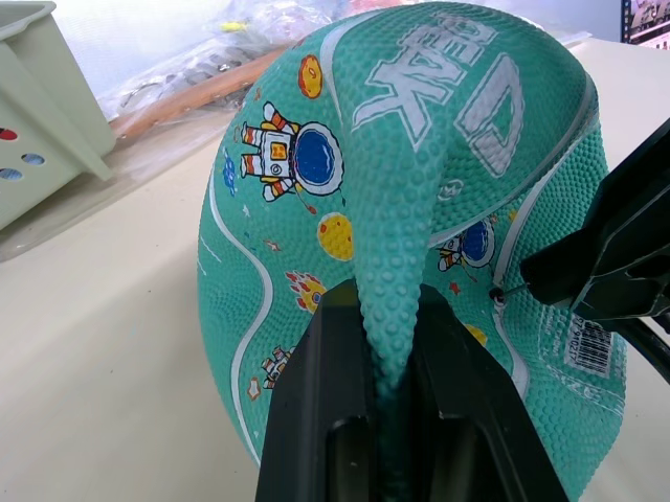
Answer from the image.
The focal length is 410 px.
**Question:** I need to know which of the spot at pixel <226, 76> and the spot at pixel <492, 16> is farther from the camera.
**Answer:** the spot at pixel <226, 76>

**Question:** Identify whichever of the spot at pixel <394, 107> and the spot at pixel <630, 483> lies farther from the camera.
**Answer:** the spot at pixel <630, 483>

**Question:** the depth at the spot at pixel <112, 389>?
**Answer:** ~8.3 in

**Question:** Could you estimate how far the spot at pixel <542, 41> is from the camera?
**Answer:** ~4.0 in

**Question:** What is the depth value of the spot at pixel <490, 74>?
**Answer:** ~3.3 in

